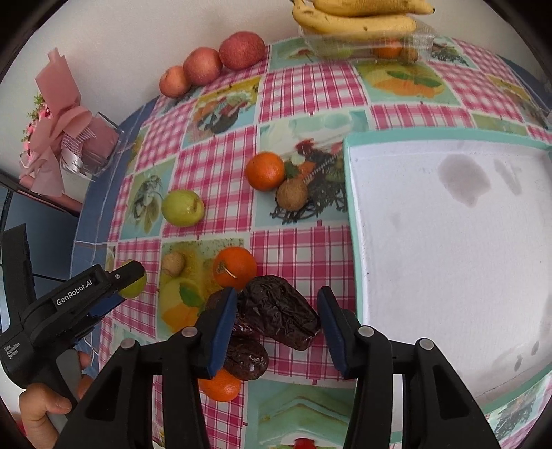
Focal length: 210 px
For this image, determine the depth of the spot at pixel (276,378). Answer in cm. Answer in a sentence. -> That's 14.8 cm.
Tell me which of the spot at pixel (201,89) and the spot at pixel (319,252) is more distant from the lens. Answer in a sentence. -> The spot at pixel (201,89) is more distant.
Which is further into the scene, the spot at pixel (108,168) or the spot at pixel (200,147)? Tell me briefly. -> The spot at pixel (108,168).
Tell me how far into the scene the spot at pixel (398,223) sits, measured from the camera. Answer in cm. Tell me briefly. -> Estimated at 14.2 cm.
please estimate depth for the spot at pixel (427,93)
Answer in cm. Tell me briefly. -> Estimated at 14.8 cm.
